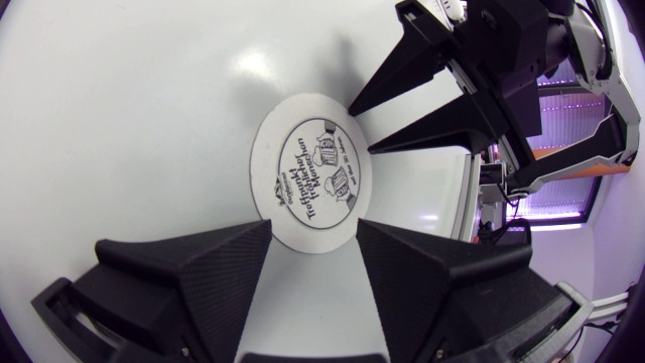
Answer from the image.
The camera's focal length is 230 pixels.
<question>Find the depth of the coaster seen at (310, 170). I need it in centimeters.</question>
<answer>13.7 cm</answer>
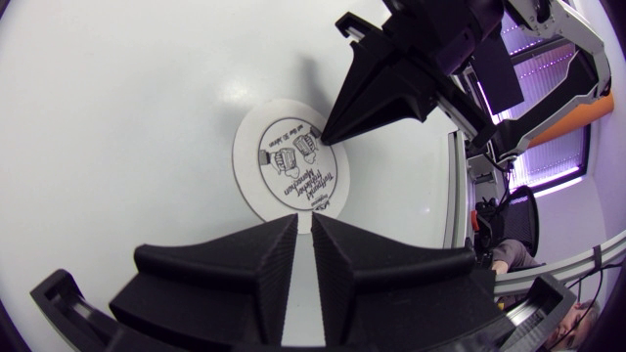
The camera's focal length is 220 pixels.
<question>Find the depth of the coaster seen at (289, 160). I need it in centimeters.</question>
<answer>15.6 cm</answer>
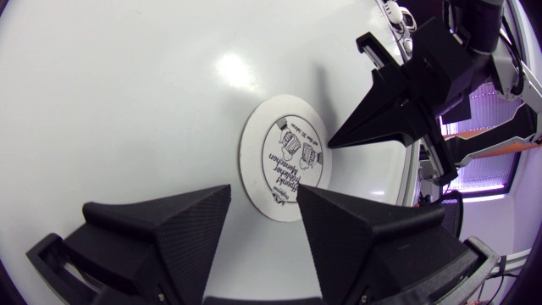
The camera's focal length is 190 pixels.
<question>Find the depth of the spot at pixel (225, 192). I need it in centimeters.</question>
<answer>11.8 cm</answer>
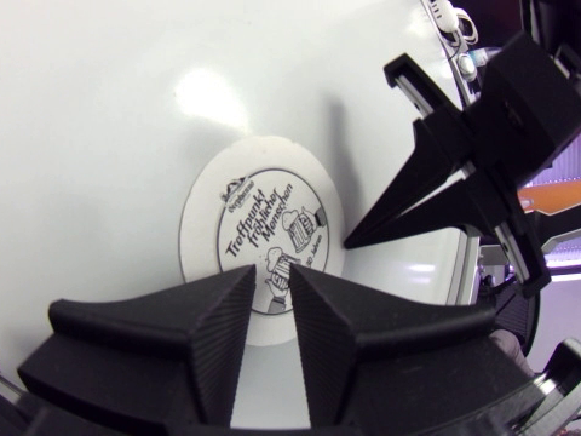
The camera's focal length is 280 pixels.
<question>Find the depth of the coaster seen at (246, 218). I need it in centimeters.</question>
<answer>11.9 cm</answer>
